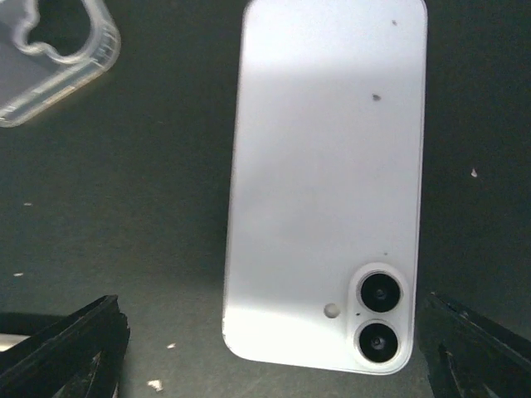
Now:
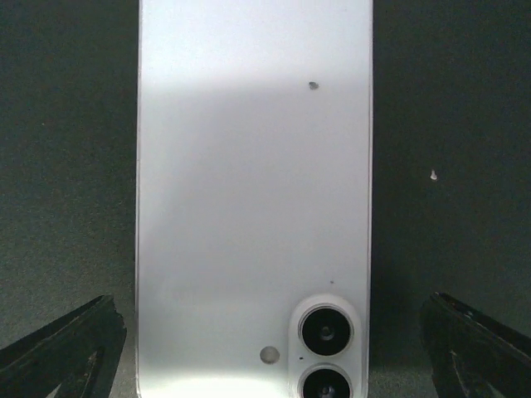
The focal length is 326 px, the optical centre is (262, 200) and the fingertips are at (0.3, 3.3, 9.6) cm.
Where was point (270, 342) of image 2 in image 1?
[333, 299]
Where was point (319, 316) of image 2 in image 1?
[375, 280]
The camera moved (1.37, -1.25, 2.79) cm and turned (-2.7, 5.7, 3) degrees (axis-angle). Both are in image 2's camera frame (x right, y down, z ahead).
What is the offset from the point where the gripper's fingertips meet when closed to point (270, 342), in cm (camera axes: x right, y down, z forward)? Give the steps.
Same point in image 1: (333, 299)
Lens distortion: small
Without the rotation = (333, 299) rotated by (2.7, -5.7, -3) degrees = (303, 278)
Shift in y = 278 - 342 = -64 px
Pixels from centre = 278 - 200 = 78 px
Depth = (focal length × move down - pixels from centre × move ahead) / shift = (326 × (-1.25) - 78 × 2.79) / (-64) = (-407.5 - 217.62) / (-64) = -625.12 / (-64) = 9.8 cm
Right of the camera = (x - centre x) × depth / focal length = (270 - 262) × 9.8 / 326 = 0.2 cm
Down from the camera = (y - centre y) × depth / focal length = (342 - 200) × 9.8 / 326 = 4.3 cm
From the fingertips = (right, down, depth) - fingertips = (0.2, 4.3, 9.8) - (0.3, 3.3, 9.6) = (-0.1, 1.0, 0.2) cm
Would closing now pinch that exact spot? yes
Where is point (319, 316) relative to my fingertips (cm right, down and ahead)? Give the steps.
Same point in image 1: (375, 280)
Lens distortion: small
Without the rotation = (375, 280) rotated by (2.7, -5.7, -3) degrees = (342, 257)
Shift in y = 257 - 316 = -59 px
Pixels from centre = 257 - 200 = 57 px
Depth = (focal length × move down - pixels from centre × move ahead) / shift = (326 × (-1.25) - 57 × 2.79) / (-59) = (-407.5 - 159.03) / (-59) = -566.53 / (-59) = 9.6 cm
Right of the camera = (x - centre x) × depth / focal length = (319 - 262) × 9.6 / 326 = 1.7 cm
Down from the camera = (y - centre y) × depth / focal length = (316 - 200) × 9.6 / 326 = 3.4 cm
From the fingertips = (right, down, depth) - fingertips = (1.7, 3.4, 9.6) - (0.3, 3.3, 9.6) = (1.4, 0.1, 0.0) cm
Would closing now pinch that exact spot? yes
